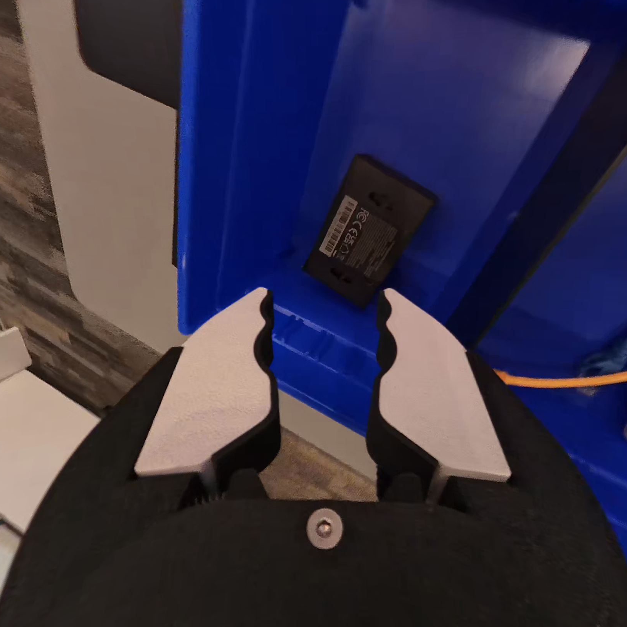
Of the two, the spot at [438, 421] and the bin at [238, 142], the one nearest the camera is the spot at [438, 421].
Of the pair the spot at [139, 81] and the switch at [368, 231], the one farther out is the spot at [139, 81].
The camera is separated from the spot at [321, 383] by 6.8 inches.
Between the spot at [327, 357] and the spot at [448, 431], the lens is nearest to the spot at [448, 431].
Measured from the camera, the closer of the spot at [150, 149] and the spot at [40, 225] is the spot at [150, 149].
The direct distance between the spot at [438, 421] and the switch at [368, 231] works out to 5.5 inches.
